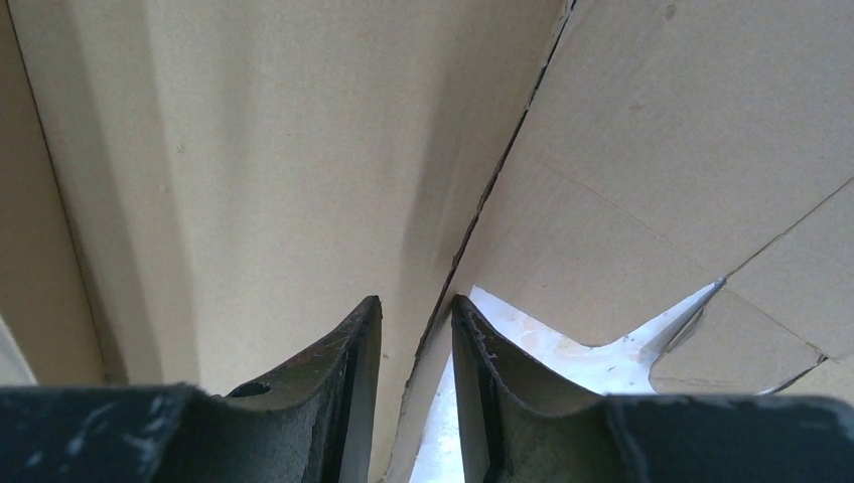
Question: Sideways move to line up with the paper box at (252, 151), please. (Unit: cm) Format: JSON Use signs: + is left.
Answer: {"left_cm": 6.1}

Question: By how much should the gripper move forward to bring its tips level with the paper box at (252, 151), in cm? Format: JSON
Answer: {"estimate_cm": 4.9}

